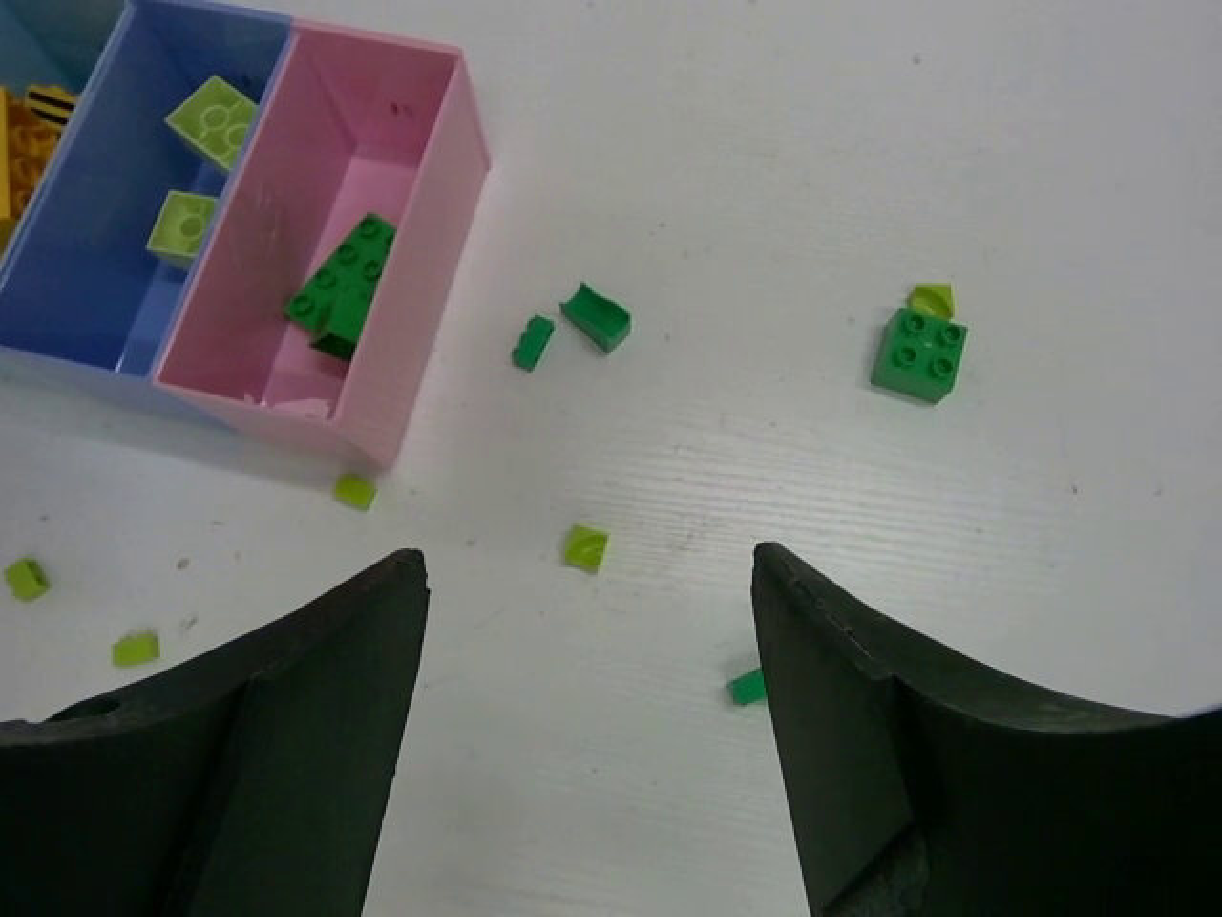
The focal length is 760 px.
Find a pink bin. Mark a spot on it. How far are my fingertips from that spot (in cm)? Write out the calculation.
Where the fingertips would meet: pixel (588, 561), depth ≈ 14.9 cm
Pink bin: pixel (367, 128), depth ≈ 36.4 cm
Ahead = object depth − fingertip depth = 36.4 − 14.9 = 21.5 cm
Right of the fingertips ≈ -11.5 cm
Down from the fingertips ≈ -18.2 cm
Distance = √(ahead² + right² + down²) = √(21.5² + (-11.5)² + (-18.2)²) = 30.4 cm
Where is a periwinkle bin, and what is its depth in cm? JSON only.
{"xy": [90, 300], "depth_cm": 33.1}
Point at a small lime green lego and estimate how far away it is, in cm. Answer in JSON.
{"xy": [27, 581], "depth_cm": 32.8}
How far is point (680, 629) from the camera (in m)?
0.323
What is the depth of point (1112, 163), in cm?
37.3
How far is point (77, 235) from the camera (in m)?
0.316
